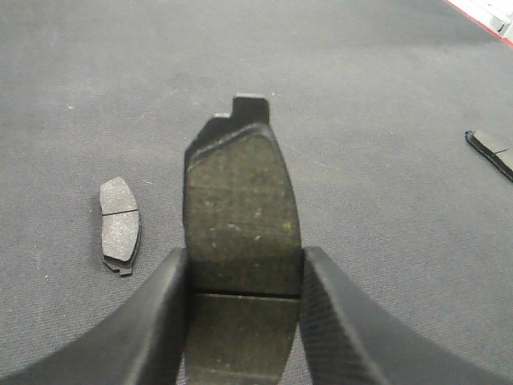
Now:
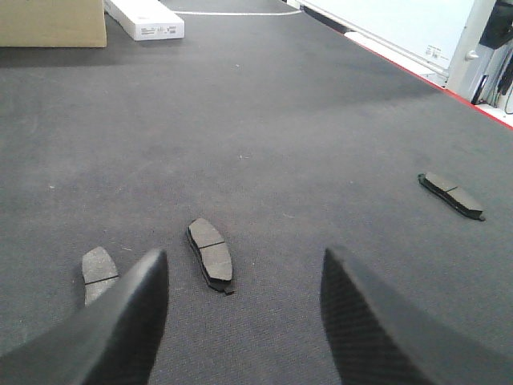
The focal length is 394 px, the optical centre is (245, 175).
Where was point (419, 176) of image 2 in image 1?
[467, 133]
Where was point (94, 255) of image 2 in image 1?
[112, 185]
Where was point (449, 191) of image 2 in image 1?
[498, 153]
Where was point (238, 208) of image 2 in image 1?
hidden
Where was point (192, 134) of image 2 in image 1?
[222, 63]
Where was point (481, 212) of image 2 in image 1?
out of view
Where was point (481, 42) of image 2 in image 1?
out of view
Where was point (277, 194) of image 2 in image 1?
[310, 139]
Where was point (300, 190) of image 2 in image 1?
[335, 137]
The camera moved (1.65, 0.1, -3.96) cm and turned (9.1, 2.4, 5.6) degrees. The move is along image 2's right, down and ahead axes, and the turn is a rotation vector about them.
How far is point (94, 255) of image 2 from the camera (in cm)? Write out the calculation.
Match in image 1: (112, 185)
Lens distortion: small
Corrected for the turn = (112, 185) rotated by (-9.1, -2.4, -5.6) degrees = (95, 263)
Shift in y = 263 − 255 = 8 px, too small to triangulate
Depth ≈ 42.6 cm
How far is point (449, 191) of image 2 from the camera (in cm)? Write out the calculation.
Match in image 1: (498, 153)
Lens distortion: small
Corrected for the turn = (498, 153) rotated by (-9.1, -2.4, -5.6) degrees = (475, 192)
Shift in x = 475 − 449 = 26 px
Pixels from centre = 475 − 245 = 230 px
Depth = (focal length × move right − pixels from centre × move ahead) / shift = (394 × 1.65 − 230 × (-3.96)) / 26 = (650.1 − (-910.8)) / 26 = 1560.9 / 26 = 60.0 cm
